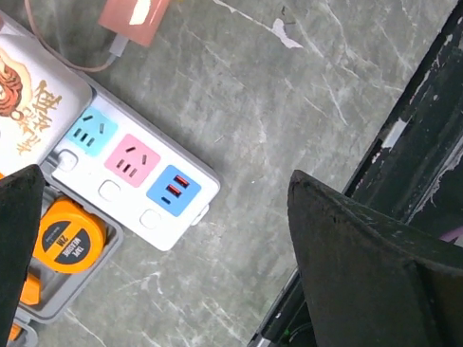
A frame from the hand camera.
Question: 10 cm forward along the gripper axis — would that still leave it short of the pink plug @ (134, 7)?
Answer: yep

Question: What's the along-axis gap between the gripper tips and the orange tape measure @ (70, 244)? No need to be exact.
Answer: ~6 cm

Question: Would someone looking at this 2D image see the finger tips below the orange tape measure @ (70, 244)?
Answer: nope

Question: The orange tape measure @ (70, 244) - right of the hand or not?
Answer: nope

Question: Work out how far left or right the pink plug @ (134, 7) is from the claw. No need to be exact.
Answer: left by 3 cm

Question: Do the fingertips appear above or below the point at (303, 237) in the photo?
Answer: above

